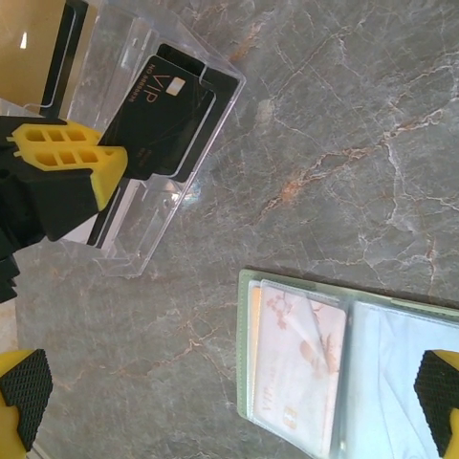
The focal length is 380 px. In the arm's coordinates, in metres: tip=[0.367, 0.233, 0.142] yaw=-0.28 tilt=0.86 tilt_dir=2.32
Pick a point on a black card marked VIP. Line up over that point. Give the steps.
Black card marked VIP: at (161, 110)
Where the gripper would land: (412, 289)
Gap right in the picture: about -0.134 m
Gap up in the picture: about 0.101 m
Picture right, in the arm's axes = (cos(yaw), sin(yaw)) = (cos(-0.28), sin(-0.28)) = (0.961, -0.276)
Picture up, in the arm's axes = (-sin(yaw), cos(yaw)) = (0.276, 0.961)
Move = gap right * picture right + gap up * picture up = -0.134 * (0.961, -0.276) + 0.101 * (0.276, 0.961) = (-0.101, 0.134) m
New position = tip + move = (0.367, 0.233) + (-0.101, 0.134) = (0.266, 0.367) m
Distance to move = sqrt((-0.101)^2 + 0.134^2) = 0.168 m
Already lined up (within 0.02 m)? 0.168 >= 0.02, so no
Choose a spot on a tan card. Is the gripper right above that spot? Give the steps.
Tan card: at (26, 38)
Where the gripper would land: (412, 289)
Gap right in the picture: about -0.203 m
Gap up in the picture: about 0.150 m
Picture right, in the arm's axes = (cos(yaw), sin(yaw)) = (cos(-0.28), sin(-0.28)) = (0.961, -0.276)
Picture up, in the arm's axes = (-sin(yaw), cos(yaw)) = (0.276, 0.961)
Move = gap right * picture right + gap up * picture up = -0.203 * (0.961, -0.276) + 0.150 * (0.276, 0.961) = (-0.154, 0.200) m
New position = tip + move = (0.367, 0.233) + (-0.154, 0.200) = (0.213, 0.433) m
Distance to move = sqrt((-0.154)^2 + 0.200^2) = 0.252 m
Lined up (within 0.02 m)? 0.252 >= 0.02, so no
